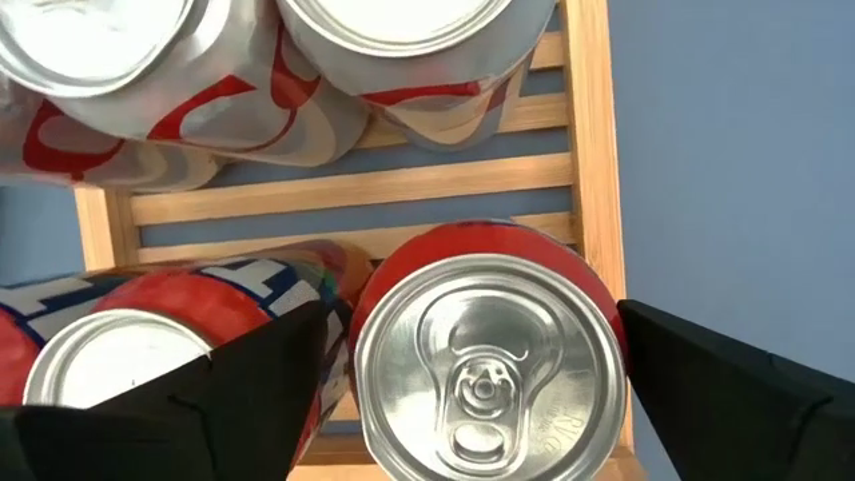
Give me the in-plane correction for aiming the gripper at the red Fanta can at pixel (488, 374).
0.2 centimeters to the right; 0.2 centimeters down
